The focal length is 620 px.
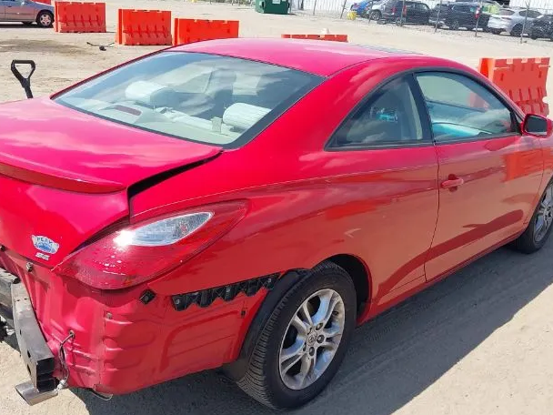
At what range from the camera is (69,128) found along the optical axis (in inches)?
111

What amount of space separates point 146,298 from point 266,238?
576 mm

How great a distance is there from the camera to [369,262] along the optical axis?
10.5ft

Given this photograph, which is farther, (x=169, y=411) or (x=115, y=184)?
(x=169, y=411)

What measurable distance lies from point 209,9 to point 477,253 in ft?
138

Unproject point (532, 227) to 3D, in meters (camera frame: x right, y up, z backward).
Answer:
(2.08, -0.16, -5.15)

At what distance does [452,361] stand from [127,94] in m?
2.43

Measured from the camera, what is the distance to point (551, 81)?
16.4m

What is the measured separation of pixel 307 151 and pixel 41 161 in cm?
117

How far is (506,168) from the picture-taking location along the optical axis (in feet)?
14.0

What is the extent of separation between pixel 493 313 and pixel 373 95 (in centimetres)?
190

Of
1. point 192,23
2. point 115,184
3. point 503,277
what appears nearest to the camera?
point 115,184

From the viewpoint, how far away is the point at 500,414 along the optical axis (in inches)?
128

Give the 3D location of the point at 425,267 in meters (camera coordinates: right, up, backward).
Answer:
(0.88, -0.36, -3.73)

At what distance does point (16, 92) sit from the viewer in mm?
10214

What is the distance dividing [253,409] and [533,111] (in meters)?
9.59

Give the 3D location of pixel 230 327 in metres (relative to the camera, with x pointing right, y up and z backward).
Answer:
(-0.19, -0.50, -2.57)

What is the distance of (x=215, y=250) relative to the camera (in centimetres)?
239

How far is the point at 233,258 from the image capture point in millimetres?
2455

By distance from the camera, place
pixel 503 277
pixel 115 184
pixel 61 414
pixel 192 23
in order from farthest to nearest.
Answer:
pixel 192 23
pixel 503 277
pixel 61 414
pixel 115 184

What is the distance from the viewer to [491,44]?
29.8 m

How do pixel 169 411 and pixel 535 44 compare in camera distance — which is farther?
pixel 535 44
